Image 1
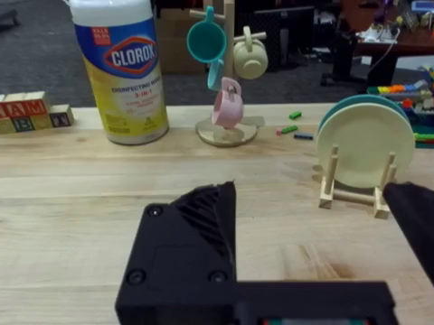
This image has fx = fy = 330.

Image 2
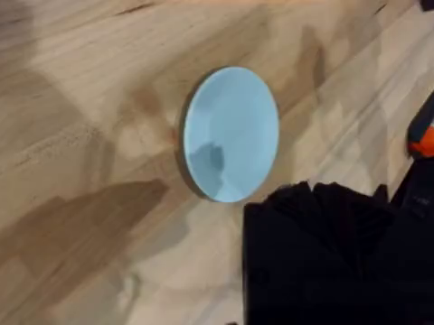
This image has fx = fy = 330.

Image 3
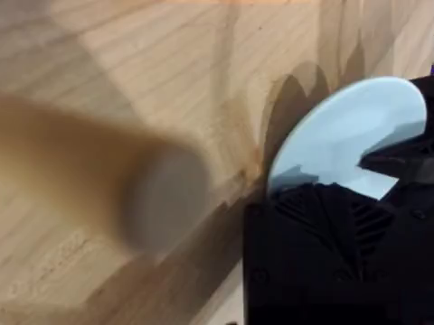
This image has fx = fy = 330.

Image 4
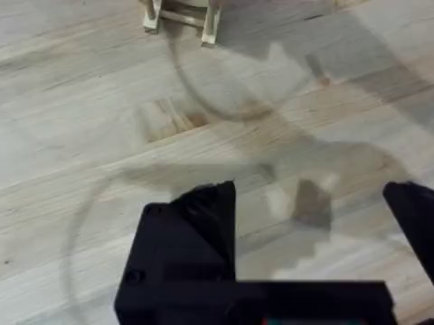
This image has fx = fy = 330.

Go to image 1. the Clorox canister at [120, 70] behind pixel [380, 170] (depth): 73 millimeters.
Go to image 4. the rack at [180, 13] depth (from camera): 398 millimeters.
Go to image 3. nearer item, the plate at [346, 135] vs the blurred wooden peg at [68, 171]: The blurred wooden peg.
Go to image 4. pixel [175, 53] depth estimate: 397 millimeters.
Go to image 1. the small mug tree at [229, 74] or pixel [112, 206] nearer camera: Pixel [112, 206].
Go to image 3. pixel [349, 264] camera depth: 129 millimeters.
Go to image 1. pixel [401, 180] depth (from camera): 450 millimeters.
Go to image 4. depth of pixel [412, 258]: 402 millimeters.
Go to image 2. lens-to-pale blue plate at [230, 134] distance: 278 millimeters.
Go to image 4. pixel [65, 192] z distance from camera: 373 millimeters.
